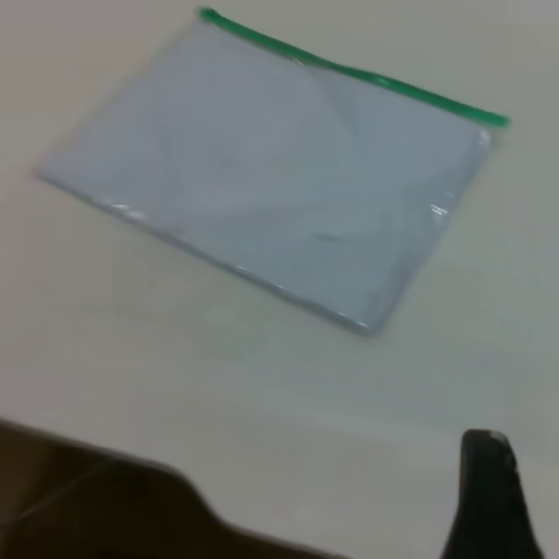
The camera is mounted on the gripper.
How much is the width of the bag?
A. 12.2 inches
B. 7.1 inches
A
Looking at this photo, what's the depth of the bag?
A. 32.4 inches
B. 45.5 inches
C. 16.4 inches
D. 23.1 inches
D
